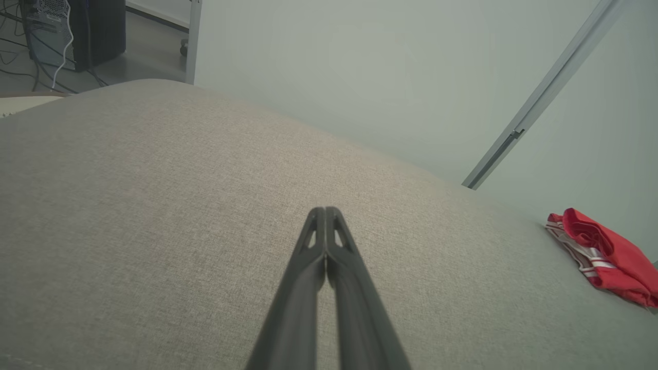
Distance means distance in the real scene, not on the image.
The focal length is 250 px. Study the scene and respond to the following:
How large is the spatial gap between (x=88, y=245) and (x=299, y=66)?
27.46 inches

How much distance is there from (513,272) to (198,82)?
917 mm

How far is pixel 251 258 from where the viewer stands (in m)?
0.22

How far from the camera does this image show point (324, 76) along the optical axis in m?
0.74

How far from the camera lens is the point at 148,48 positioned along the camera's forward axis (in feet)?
5.77

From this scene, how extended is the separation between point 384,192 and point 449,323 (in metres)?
0.19

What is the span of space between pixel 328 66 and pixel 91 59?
1.31 meters

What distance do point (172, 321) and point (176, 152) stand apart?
0.635 ft

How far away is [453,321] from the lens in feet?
0.79

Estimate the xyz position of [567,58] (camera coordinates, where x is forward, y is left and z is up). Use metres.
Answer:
(0.665, -0.663, 0.387)

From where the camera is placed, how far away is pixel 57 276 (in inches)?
6.21

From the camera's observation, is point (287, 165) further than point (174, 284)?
Yes

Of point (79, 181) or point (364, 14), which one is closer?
point (79, 181)

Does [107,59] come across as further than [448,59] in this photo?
Yes

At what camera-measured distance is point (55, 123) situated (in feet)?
0.87

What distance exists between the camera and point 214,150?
0.31 metres

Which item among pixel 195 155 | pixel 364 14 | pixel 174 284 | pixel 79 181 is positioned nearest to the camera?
pixel 174 284

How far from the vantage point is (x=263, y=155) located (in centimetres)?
33.8

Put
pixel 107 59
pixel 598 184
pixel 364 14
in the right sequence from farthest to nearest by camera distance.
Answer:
pixel 107 59, pixel 598 184, pixel 364 14

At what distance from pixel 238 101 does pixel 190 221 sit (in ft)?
1.12

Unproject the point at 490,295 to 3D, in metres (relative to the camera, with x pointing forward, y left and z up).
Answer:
(0.282, -0.183, -0.112)

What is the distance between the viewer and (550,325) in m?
0.28

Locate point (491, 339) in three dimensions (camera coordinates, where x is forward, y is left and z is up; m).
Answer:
(0.241, -0.159, -0.140)
